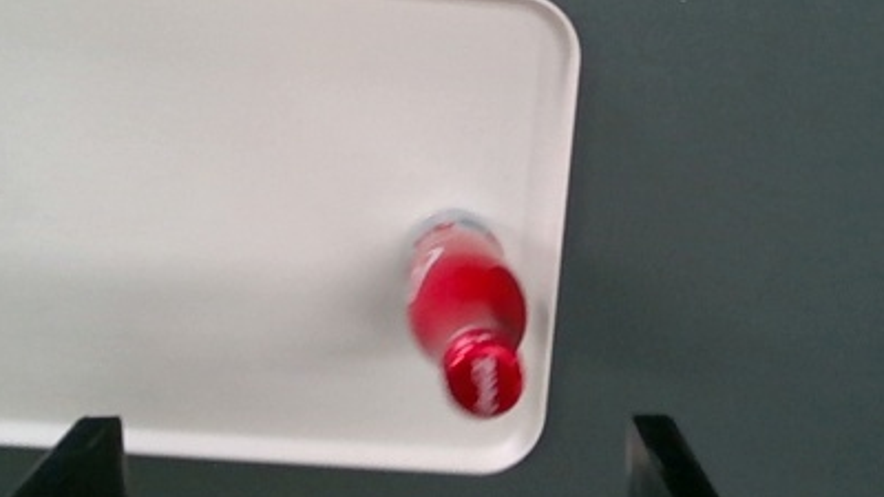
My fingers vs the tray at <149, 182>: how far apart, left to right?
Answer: 13.6 cm to the left
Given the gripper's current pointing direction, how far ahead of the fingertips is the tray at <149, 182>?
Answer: 29.7 cm
